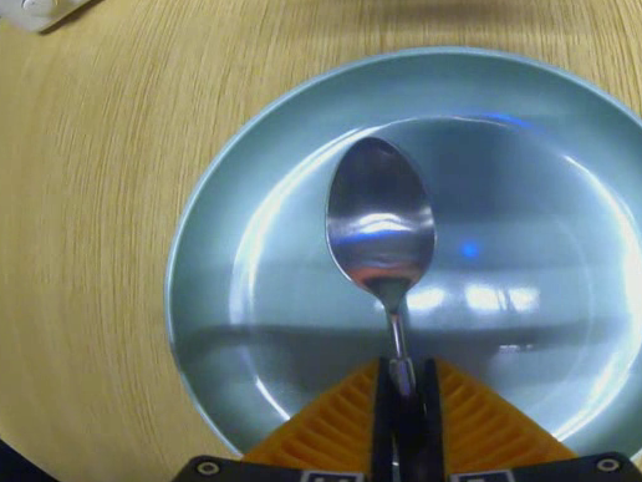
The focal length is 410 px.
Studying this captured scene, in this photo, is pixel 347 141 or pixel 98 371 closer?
pixel 347 141

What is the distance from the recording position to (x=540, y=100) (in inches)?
4.88

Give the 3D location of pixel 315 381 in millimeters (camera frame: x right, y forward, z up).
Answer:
(-5, 160, -66)

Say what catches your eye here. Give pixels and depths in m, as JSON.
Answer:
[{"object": "round wooden table", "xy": [102, 136], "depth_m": 0.207}, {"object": "pale blue-green plate", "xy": [599, 148], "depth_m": 0.122}, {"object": "metal spoon", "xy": [380, 226], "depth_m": 0.144}]

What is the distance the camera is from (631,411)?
11.7 centimetres

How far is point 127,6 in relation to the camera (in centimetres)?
21.3

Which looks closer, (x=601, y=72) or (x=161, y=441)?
(x=601, y=72)

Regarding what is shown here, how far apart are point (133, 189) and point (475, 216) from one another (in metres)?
0.167

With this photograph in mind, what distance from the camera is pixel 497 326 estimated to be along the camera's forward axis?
143 mm

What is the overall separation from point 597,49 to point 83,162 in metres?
0.283

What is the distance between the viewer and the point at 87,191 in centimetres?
20.8

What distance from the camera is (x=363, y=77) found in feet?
0.433

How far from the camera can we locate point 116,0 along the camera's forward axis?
0.218 m

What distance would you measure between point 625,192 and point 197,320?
176 mm

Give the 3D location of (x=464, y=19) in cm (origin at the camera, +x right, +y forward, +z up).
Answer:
(6.2, 15.4, 11.8)

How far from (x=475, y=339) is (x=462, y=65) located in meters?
0.118

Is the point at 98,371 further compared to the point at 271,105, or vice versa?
the point at 98,371

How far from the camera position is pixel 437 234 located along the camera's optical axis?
149mm
